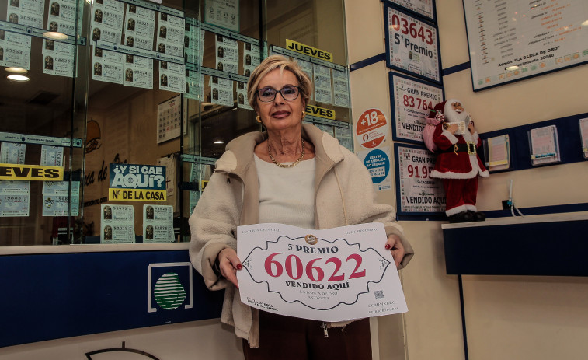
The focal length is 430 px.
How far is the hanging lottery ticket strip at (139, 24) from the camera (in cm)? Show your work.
Endpoints: (139, 6), (139, 48)
Physical size ≈ 20.9 cm
Size in pixels = 48 - 6 = 42 px
Depth = focal length * physical size / size in pixels = 430 * 20.9 / 42 = 214.0 cm
